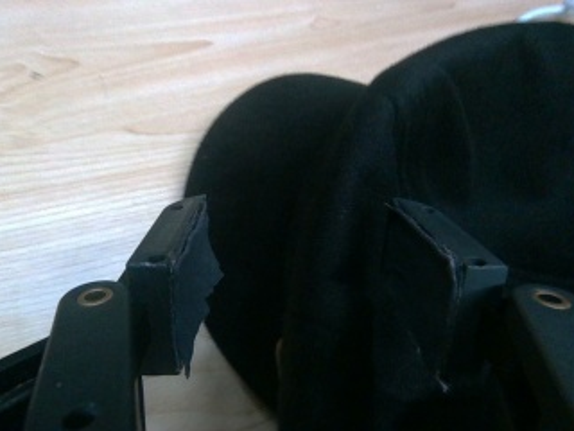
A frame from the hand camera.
Which has the larger distance to the camera, the spot at (69,361) or the spot at (266,92)? Format: JSON
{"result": "spot at (266,92)"}

Distance of the spot at (474,282) relative to the spot at (558,329) in centimeters? Format: JSON
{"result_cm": 1.4}

Which one is more in the foreground, the spot at (24,36) or the spot at (70,252)? Format: JSON
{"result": "spot at (70,252)"}

Which is nearest the camera out of the spot at (558,329) and the spot at (402,218)? Format: JSON
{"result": "spot at (558,329)"}

